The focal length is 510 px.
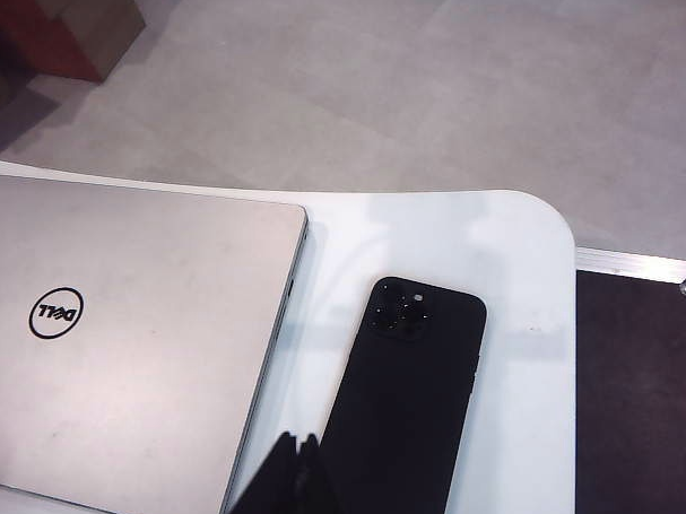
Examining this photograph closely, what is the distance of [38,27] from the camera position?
144.8cm

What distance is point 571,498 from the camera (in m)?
0.29

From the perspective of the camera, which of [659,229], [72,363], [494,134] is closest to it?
[72,363]

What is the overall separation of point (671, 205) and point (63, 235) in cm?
118.9

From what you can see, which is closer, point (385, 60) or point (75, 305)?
point (75, 305)

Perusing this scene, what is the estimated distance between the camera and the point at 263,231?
0.39m

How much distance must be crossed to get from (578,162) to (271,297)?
1.08m

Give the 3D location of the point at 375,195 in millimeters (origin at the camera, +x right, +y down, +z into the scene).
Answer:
(26, -49, 413)

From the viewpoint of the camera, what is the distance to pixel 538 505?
292 millimetres

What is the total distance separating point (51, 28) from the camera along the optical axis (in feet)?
4.71

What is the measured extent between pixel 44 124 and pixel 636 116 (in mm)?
1625

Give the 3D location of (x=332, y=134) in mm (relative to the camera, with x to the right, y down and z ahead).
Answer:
(-27, -324, 1364)

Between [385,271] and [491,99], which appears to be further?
[491,99]

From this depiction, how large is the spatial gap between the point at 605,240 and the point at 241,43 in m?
1.19

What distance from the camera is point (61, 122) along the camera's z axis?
1528 mm

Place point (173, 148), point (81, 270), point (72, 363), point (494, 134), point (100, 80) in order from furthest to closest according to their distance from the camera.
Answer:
point (100, 80) > point (173, 148) > point (494, 134) > point (81, 270) > point (72, 363)

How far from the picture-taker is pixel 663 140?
47.78 inches

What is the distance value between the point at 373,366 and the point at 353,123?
3.709ft

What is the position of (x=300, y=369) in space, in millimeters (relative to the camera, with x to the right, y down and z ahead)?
(-29, 77, 349)

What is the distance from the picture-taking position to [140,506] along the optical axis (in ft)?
0.99

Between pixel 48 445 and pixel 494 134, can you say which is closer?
pixel 48 445

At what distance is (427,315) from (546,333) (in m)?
0.08

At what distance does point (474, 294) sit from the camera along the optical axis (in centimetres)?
36.0
